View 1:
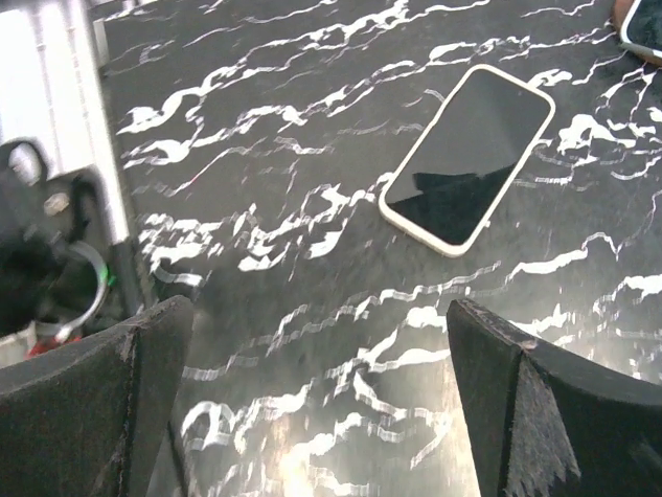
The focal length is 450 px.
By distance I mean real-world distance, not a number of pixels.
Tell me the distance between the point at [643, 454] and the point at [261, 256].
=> 30.5cm
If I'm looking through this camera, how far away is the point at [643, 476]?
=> 5.9cm
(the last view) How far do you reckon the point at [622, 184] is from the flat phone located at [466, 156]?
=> 11.9cm
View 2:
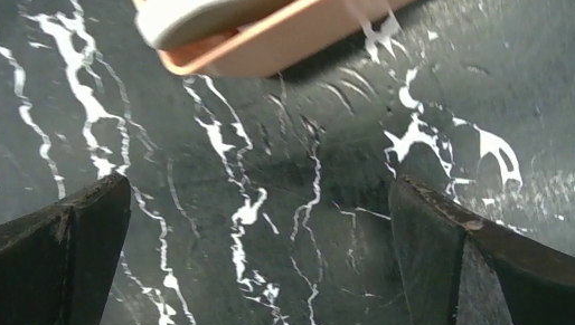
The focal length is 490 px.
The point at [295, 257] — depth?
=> 23.6cm
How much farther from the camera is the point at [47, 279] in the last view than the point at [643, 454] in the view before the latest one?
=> 4.0cm
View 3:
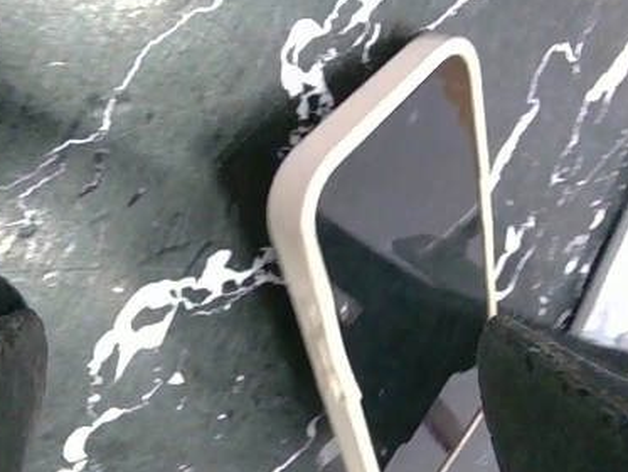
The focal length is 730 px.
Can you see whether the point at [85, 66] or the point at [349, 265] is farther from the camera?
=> The point at [349, 265]
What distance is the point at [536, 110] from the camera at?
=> 24.3cm
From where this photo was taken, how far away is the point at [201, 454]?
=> 20.3cm
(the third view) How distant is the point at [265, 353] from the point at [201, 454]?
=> 3.4cm
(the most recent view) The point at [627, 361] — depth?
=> 25.0cm
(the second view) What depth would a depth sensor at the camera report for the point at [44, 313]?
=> 9.6cm
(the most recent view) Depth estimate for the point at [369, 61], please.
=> 18.2cm
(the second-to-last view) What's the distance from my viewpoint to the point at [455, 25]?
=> 20.3cm
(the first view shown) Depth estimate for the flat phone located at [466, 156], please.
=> 34.7cm
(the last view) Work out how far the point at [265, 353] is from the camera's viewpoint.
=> 20.3cm
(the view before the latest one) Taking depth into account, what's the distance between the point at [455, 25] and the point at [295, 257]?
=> 12.8cm
